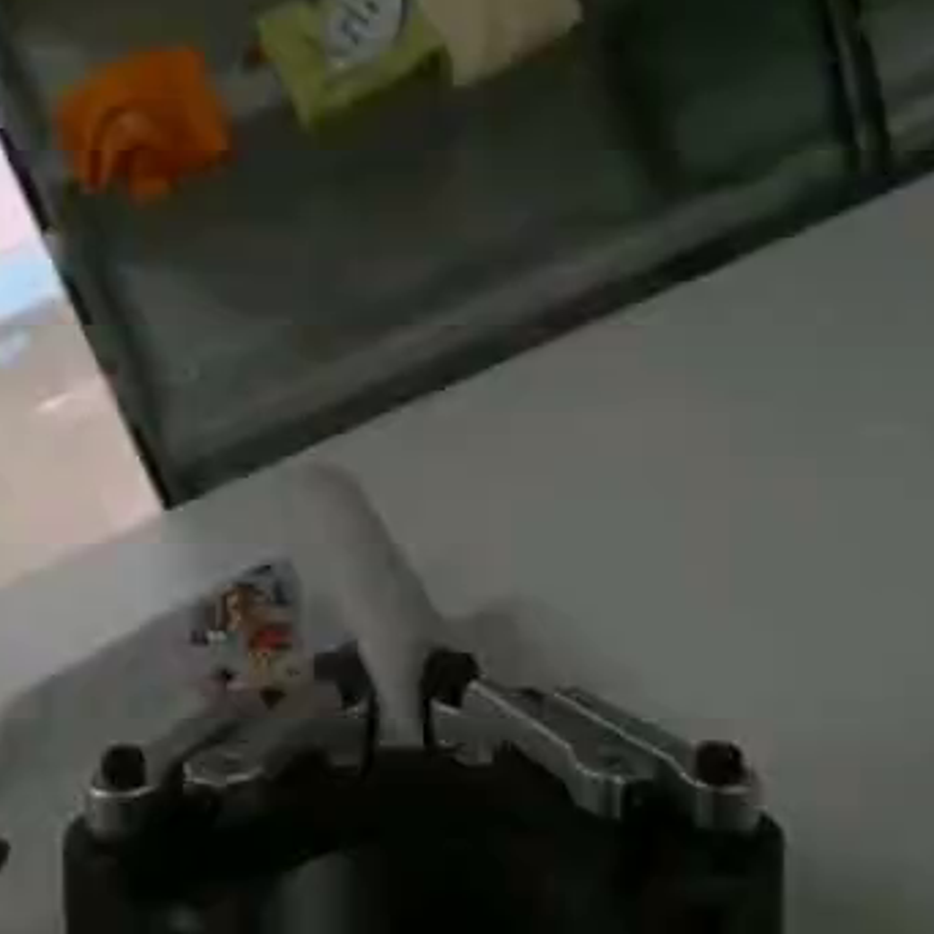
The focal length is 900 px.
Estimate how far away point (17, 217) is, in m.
1.580
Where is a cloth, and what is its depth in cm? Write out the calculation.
Location: (146, 132)
Edges: (71, 158), (216, 95)
Span in the image = √((216 - 71)² + (158 - 95)²) = 158 px
True span ≈ 18.2 cm
Depth = focal length × true span / span in the image = 900 × 18.2 / 158 = 103.7 cm
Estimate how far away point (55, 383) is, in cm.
164.7
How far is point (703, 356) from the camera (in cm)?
46.9
